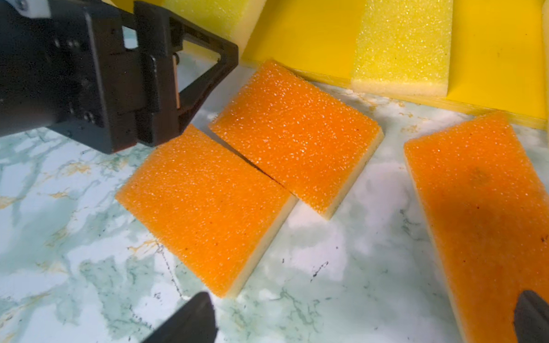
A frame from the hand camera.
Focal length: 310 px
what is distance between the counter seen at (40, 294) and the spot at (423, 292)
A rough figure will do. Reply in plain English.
Roughly 27 cm.
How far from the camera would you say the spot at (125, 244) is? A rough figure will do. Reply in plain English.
I'd estimate 27 cm.
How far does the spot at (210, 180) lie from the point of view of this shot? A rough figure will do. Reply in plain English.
I'd estimate 24 cm.
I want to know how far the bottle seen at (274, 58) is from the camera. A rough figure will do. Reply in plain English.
The camera can't see the bottle from here.
